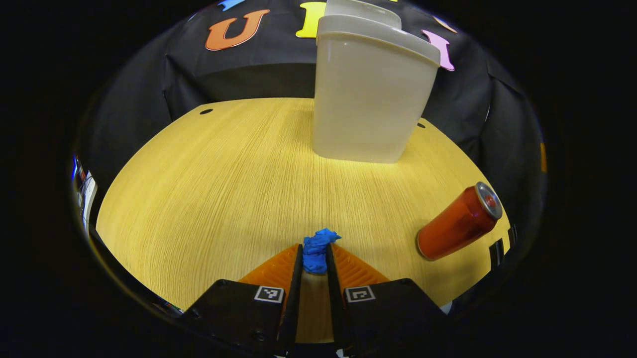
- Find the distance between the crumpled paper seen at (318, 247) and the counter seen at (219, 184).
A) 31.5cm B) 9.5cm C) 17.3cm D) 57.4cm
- C
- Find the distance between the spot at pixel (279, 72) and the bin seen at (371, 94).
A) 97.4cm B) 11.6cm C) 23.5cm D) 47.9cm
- D
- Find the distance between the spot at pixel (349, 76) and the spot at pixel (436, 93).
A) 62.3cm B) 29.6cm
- A
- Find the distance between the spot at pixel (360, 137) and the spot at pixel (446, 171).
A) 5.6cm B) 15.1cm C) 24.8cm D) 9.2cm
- C
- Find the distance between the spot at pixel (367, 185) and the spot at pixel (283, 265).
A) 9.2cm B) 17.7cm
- B
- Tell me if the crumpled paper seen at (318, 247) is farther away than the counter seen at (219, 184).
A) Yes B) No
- B
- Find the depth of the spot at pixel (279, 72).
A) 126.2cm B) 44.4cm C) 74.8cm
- B
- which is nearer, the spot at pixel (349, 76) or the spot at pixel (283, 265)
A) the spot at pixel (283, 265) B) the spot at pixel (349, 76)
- A
